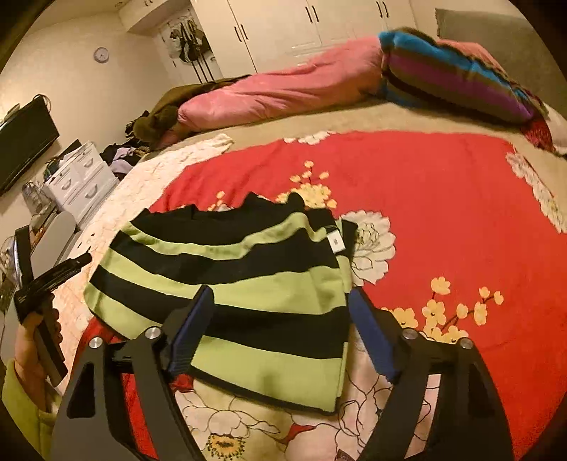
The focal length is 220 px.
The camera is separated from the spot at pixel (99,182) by 122.4 cm.
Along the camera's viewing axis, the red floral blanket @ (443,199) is 24.1 cm out.
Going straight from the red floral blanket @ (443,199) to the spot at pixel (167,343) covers 33.4 cm.
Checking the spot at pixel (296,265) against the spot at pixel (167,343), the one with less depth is the spot at pixel (167,343).
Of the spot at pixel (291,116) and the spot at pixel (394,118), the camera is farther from the spot at pixel (291,116).
